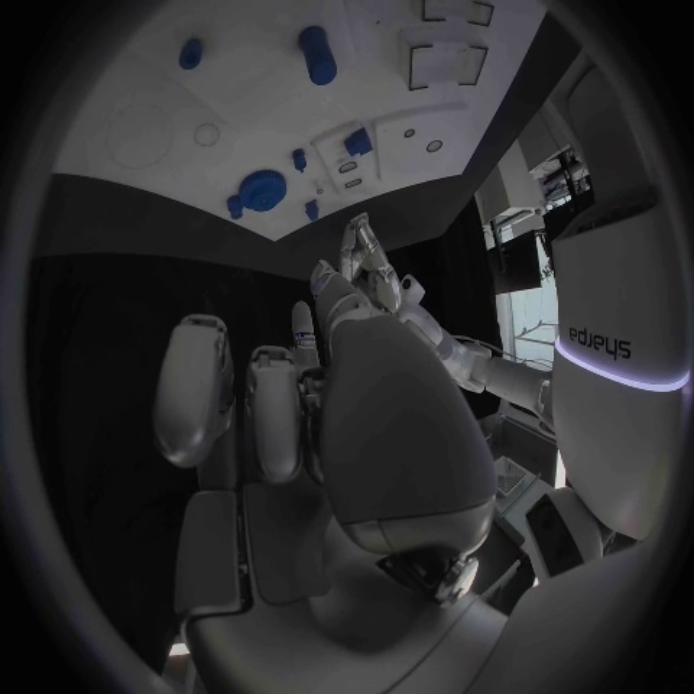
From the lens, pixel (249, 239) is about 32.4 cm away.
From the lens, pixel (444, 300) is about 134.1 cm away.
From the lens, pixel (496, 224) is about 111.0 cm away.
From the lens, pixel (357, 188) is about 26.2 cm away.
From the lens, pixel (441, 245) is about 129.1 cm away.
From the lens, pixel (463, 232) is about 121.2 cm away.
